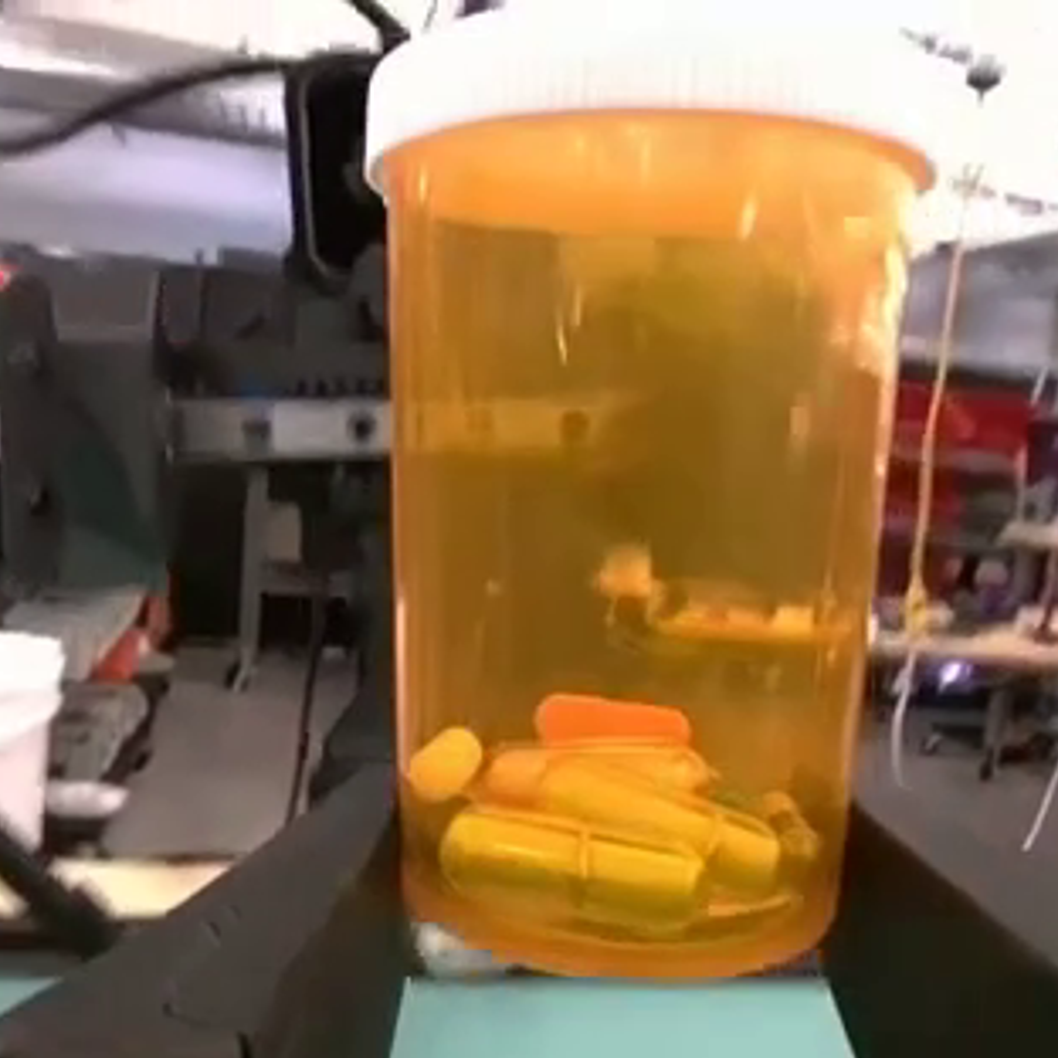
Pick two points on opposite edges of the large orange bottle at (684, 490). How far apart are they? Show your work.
Actual size ≈ 3.9 cm
Edge pixels: (395, 490), (883, 490)
Size in pixels = 883 - 395 = 488 px
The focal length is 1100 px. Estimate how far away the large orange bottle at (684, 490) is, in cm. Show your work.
Distance from the camera = focal length * actual size / size in pixels = 1100 * 3.9 / 488 = 8.8 cm
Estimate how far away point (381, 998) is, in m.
0.089
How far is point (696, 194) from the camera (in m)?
0.075
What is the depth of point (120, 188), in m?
4.579
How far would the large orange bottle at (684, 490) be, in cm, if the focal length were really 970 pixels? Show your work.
Distance from the camera = focal length * actual size / size in pixels = 970 * 3.9 / 488 = 7.8 cm
